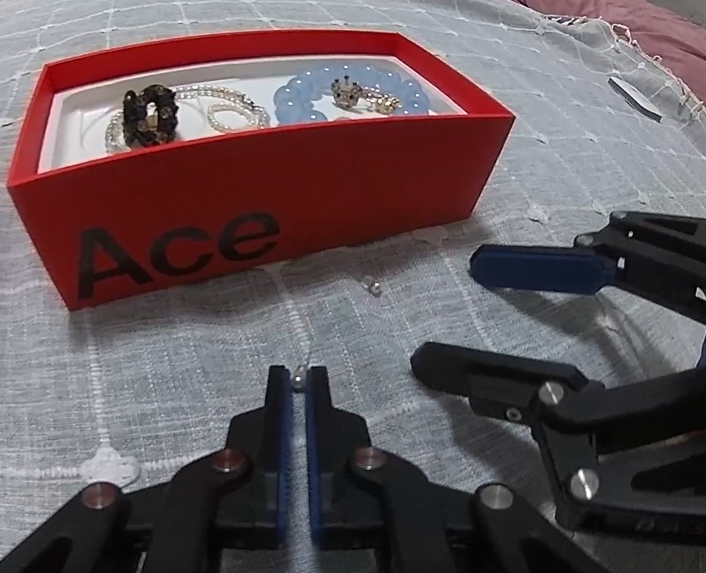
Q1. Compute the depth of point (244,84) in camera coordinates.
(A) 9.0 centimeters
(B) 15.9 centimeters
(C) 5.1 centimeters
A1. B

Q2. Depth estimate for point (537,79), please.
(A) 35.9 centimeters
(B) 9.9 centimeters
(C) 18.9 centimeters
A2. A

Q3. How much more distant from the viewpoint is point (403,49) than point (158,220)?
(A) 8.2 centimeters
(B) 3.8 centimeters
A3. A

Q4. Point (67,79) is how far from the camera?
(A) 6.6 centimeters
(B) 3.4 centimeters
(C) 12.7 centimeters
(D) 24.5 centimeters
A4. C

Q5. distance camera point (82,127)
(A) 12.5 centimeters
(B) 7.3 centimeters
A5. A

